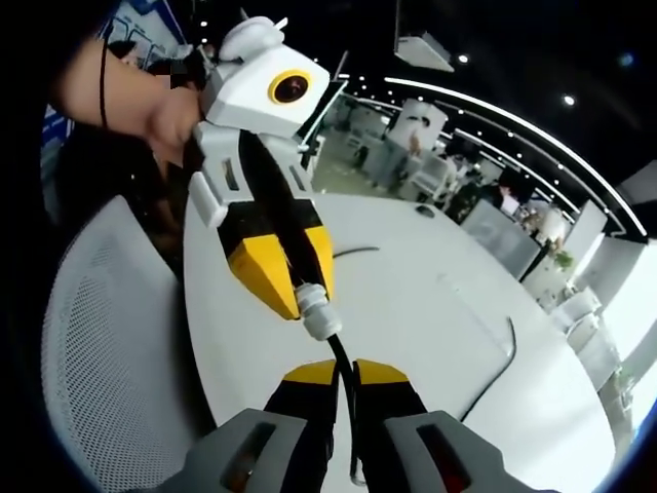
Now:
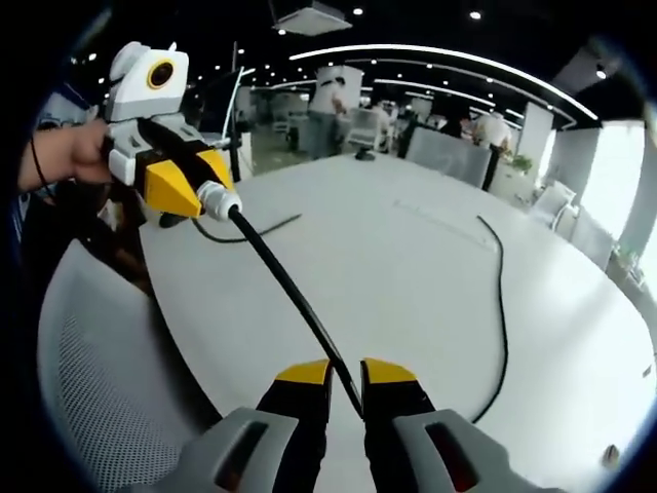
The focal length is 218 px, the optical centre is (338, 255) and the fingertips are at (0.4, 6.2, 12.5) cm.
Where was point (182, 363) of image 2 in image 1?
[192, 363]
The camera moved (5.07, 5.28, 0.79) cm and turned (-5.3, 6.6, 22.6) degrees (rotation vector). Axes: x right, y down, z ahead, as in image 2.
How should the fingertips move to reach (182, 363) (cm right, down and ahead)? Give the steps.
Match in image 1: (192, 363)
Lens distortion: too large to triangulate
Estimated depth ≈ 19.9 cm
Right of the camera ≈ -20.1 cm
Down from the camera ≈ 13.8 cm
From the fingertips = (right, down, depth) - fingertips = (-20.1, 13.8, 19.9) - (0.4, 6.2, 12.5) = (-20.5, 7.6, 7.4) cm
Would the fingertips close on that exact spot? no
